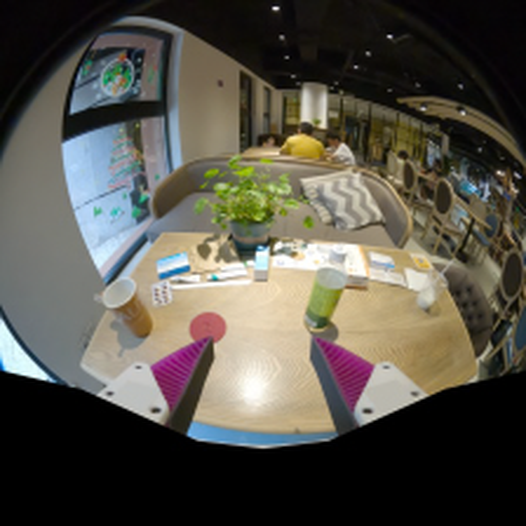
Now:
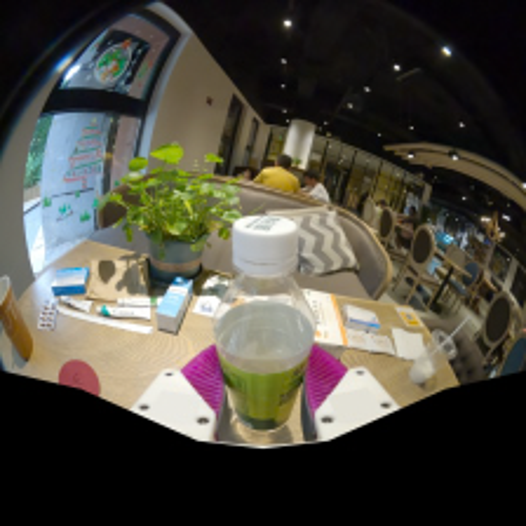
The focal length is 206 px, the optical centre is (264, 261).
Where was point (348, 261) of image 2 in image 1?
[375, 216]
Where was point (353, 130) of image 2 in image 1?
[364, 86]
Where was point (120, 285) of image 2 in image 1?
[218, 258]
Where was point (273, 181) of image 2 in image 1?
[299, 149]
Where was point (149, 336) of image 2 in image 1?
[250, 286]
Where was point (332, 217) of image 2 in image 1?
[357, 178]
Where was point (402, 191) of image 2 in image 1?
[423, 140]
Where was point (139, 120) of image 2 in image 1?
[163, 118]
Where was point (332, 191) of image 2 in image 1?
[355, 145]
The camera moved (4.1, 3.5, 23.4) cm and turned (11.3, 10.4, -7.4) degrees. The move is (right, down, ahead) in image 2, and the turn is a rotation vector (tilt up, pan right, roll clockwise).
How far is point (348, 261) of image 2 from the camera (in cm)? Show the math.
In image 1: (375, 216)
Lens distortion: too large to triangulate
Depth by eye ≈ 117.5 cm
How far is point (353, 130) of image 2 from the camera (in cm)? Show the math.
In image 1: (364, 86)
Lens distortion: too large to triangulate
Depth by eye ≈ 445.1 cm
